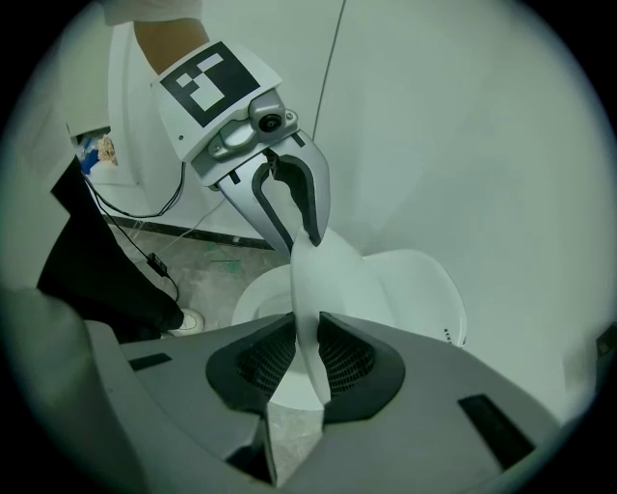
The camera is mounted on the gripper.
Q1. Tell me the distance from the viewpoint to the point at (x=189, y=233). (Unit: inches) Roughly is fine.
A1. Somewhere near 27 in.

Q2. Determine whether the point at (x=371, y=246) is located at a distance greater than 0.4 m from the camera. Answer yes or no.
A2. yes

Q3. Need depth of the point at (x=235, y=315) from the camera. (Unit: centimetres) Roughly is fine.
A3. Approximately 27 cm.

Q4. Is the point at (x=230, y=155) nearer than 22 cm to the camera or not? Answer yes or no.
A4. yes

